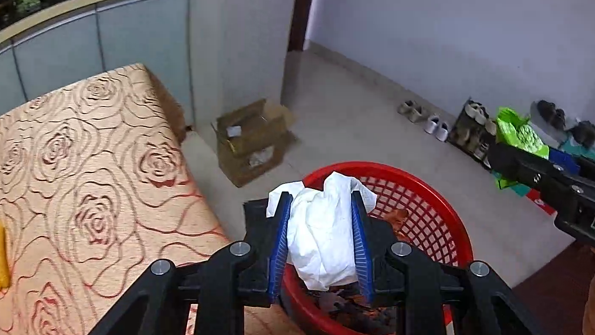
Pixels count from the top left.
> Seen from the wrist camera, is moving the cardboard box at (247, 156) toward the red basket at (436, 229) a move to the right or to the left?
Right.
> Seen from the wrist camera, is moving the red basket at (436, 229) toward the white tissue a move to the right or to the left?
Left.
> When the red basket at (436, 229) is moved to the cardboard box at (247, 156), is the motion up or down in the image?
Up.
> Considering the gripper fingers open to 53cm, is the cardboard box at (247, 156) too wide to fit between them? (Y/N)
N.
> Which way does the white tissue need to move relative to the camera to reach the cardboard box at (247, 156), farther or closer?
Farther.
